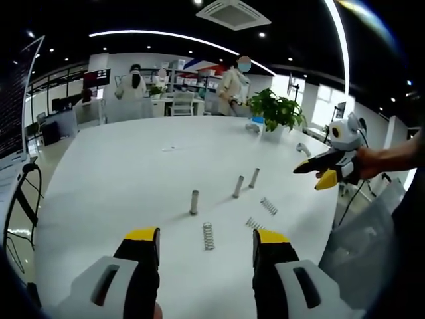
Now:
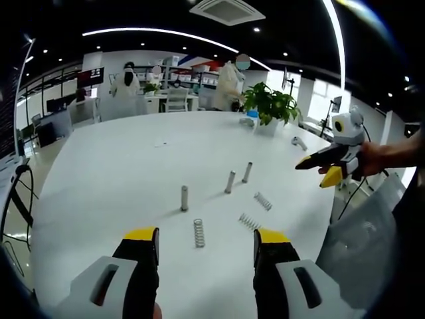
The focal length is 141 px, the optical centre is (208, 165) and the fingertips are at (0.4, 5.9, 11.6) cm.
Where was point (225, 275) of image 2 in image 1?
[232, 277]
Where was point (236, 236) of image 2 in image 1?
[243, 239]
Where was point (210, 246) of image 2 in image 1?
[219, 248]
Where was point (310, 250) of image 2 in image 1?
[313, 254]
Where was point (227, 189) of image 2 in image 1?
[235, 194]
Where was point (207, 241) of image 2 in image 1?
[215, 244]
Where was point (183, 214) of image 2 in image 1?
[192, 217]
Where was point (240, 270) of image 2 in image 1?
[243, 272]
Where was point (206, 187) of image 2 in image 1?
[215, 192]
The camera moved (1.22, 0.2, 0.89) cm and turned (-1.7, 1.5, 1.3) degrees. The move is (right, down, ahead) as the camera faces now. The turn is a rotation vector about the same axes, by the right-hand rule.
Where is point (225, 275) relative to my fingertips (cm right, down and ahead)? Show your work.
In image 1: (232, 277)
Lens distortion: too large to triangulate
Depth ≈ 16.1 cm
Right of the camera ≈ 2.5 cm
Down from the camera ≈ 16.3 cm
From the fingertips = (right, down, depth) − fingertips = (2.5, 16.3, 16.1) − (0.4, 5.9, 11.6) = (2.1, 10.4, 4.5) cm
Between the fingers? no
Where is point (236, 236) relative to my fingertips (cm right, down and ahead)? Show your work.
In image 1: (243, 239)
Lens distortion: too large to triangulate
Depth ≈ 22.7 cm
Right of the camera ≈ 5.0 cm
Down from the camera ≈ 12.7 cm
From the fingertips = (right, down, depth) − fingertips = (5.0, 12.7, 22.7) − (0.4, 5.9, 11.6) = (4.6, 6.8, 11.1) cm
Between the fingers? no
